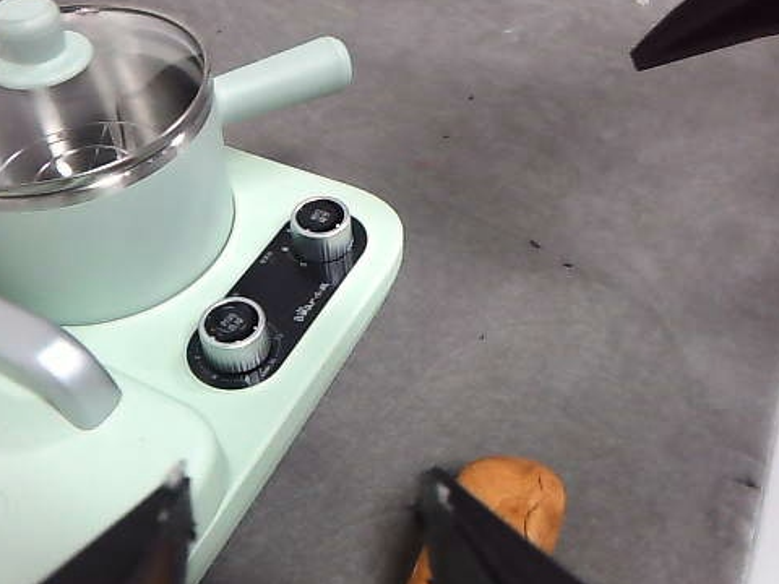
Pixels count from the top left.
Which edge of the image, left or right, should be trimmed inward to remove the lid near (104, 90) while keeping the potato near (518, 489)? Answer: Left
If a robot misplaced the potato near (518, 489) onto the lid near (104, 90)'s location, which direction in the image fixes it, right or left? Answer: Right
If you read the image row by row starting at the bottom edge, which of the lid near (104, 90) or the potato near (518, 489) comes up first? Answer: The potato
